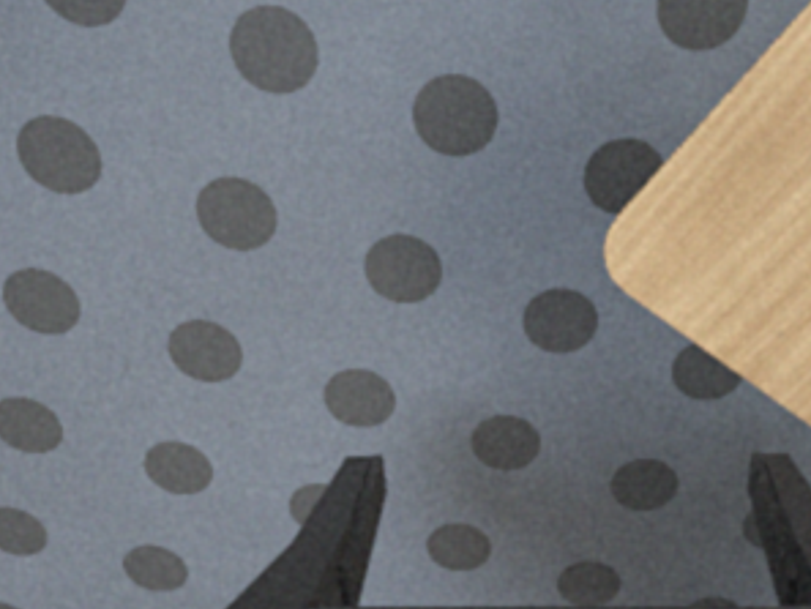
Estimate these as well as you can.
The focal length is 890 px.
[request] Tell the distance of the fingers tips to point column 782, row 53. Roughly is fine.
[reply] 8 cm
